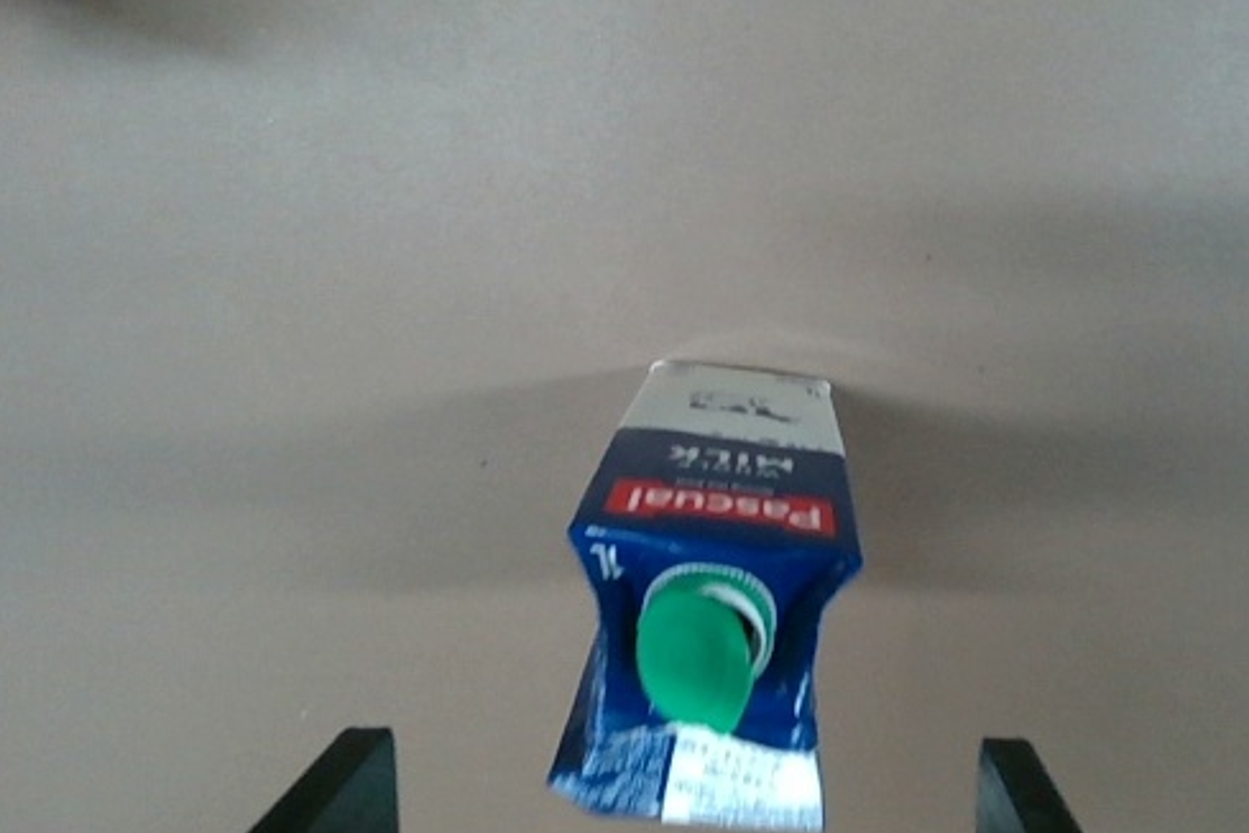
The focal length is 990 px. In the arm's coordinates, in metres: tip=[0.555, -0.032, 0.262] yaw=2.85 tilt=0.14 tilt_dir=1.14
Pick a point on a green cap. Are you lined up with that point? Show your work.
Green cap: pixel (701, 660)
Going straight down, the gripper lands at: (709, 642)
Gap right in the image ≈ -0.002 m
Gap up in the image ≈ -0.005 m
Image right, in the arm's axes = (cos(yaw), sin(yaw)) = (cos(2.85), sin(2.85)) = (-0.958, 0.287)
Image up, in the arm's axes = (-sin(yaw), cos(yaw)) = (-0.287, -0.958)
Move = gap right × image right + gap up × image up = -0.002 × (-0.958, 0.287) + (-0.005) × (-0.287, -0.958) = (0.003, 0.004) m
Goal = tip + move = (0.555, -0.032) + (0.003, 0.004) = (0.558, -0.028) m
Length of the move = √(0.003² + 0.004²) = 0.005 m
Lined up (within 0.02 m)? 0.005 < 0.02, so yes
